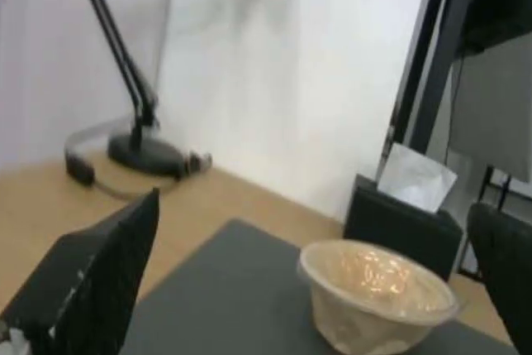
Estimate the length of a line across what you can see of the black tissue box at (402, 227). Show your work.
Actual span: about 19.9 cm
Edge pixels: (349, 205), (458, 250)
Apparent span = sqrt((458 - 349)^2 + (250 - 205)^2) = 118 px
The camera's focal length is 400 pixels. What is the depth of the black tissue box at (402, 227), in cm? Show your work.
Depth = focal length * actual span / apparent span = 400 * 19.9 / 118 = 67.5 cm
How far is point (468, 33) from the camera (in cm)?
95.1
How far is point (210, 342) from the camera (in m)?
0.41
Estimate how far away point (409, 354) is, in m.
0.51
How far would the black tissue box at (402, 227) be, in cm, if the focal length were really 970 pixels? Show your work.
Depth = focal length * actual span / apparent span = 970 * 19.9 / 118 = 163.6 cm
